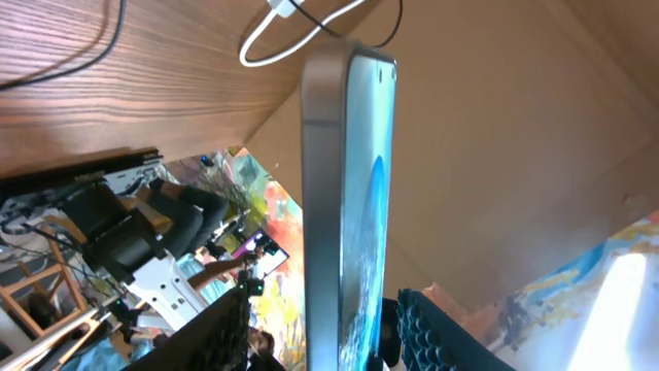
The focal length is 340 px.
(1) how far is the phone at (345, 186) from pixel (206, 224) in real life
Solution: About 73.8 inches
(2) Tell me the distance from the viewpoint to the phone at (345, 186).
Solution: About 2.2 inches
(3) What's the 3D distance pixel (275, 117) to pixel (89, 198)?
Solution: About 21.3 inches
